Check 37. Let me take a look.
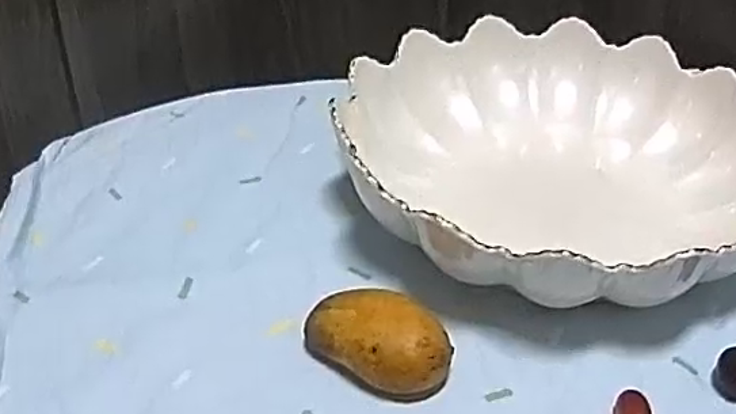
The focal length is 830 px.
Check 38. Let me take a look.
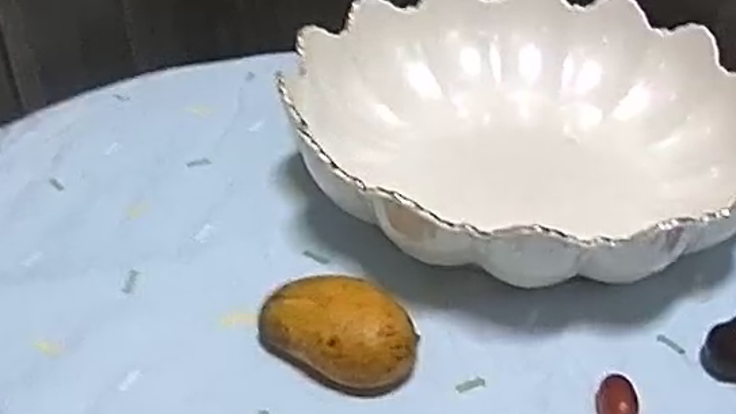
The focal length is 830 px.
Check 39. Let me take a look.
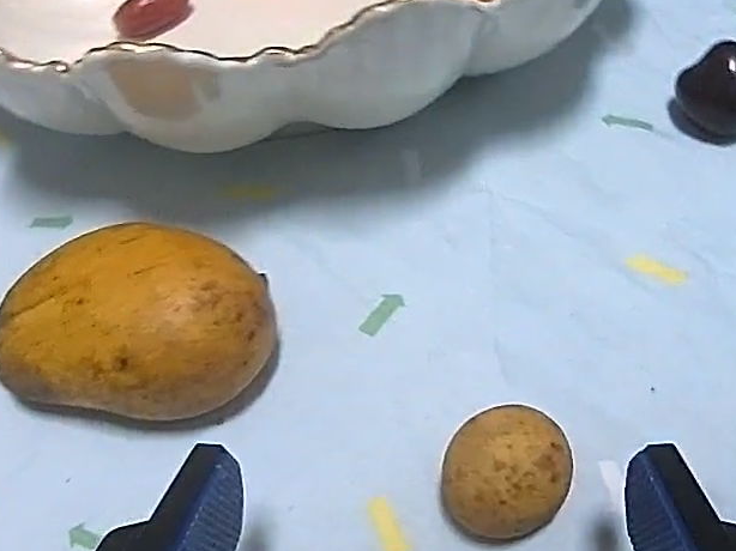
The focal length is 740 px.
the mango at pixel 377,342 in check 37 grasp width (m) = 0.049
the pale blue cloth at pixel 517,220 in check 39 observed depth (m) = 0.200
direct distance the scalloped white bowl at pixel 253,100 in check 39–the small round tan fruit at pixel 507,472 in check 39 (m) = 0.103
